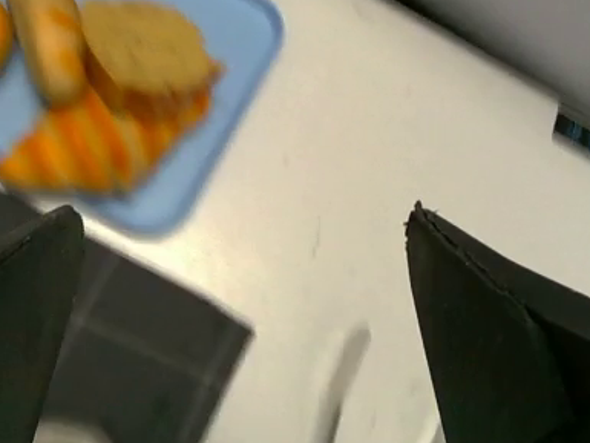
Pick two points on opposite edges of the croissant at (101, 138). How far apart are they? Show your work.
True size ≈ 5.8 cm
Edges: (100, 192), (103, 103)
Apparent size = √((103 - 100)² + (192 - 103)²) = 89 px
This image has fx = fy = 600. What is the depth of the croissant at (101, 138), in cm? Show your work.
Distance from the camera = focal length × true size / apparent size = 600 × 5.8 / 89 = 39.1 cm
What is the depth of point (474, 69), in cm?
54.4
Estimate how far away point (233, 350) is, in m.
0.41
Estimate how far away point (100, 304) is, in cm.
40.5
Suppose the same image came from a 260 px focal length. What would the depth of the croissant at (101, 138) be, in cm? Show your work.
Distance from the camera = focal length × true size / apparent size = 260 × 5.8 / 89 = 16.9 cm
